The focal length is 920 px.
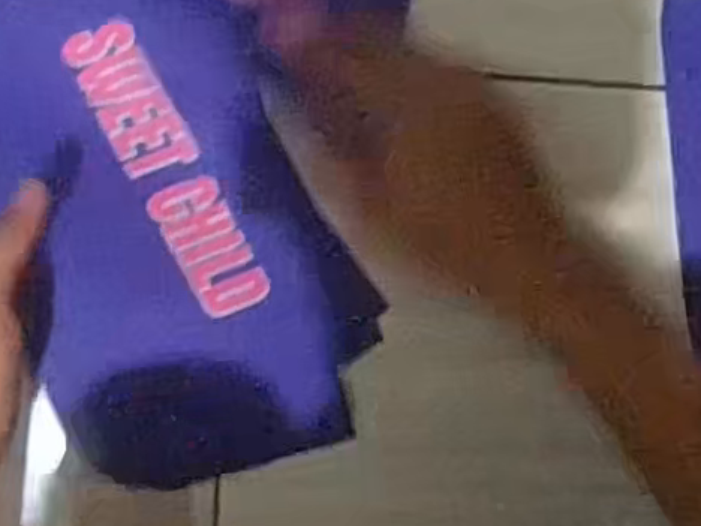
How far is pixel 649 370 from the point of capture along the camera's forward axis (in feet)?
1.76

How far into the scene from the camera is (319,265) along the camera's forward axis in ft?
1.70

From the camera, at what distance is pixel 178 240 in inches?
19.48

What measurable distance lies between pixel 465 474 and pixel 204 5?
30.6 centimetres

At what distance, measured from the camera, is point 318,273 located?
20.42 inches

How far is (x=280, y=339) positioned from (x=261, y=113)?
0.415 feet

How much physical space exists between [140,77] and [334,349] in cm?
18.6

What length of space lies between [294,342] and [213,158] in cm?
11.3

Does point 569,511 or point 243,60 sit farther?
point 569,511

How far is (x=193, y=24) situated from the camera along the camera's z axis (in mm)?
482

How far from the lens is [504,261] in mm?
551

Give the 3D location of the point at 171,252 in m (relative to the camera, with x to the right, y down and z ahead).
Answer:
(-0.097, -0.006, 0.493)

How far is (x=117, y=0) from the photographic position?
18.90 inches

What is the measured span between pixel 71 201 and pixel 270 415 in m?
0.16

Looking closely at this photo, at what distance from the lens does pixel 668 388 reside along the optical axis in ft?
1.74

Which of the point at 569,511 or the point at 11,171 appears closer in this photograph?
the point at 11,171

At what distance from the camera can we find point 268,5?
483 millimetres

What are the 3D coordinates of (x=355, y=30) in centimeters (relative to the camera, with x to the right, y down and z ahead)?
(0.3, -12.8, 50.7)

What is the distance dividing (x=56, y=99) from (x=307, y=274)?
167 mm

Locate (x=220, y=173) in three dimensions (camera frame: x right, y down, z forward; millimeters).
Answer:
(-71, -49, 500)

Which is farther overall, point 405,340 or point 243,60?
point 405,340
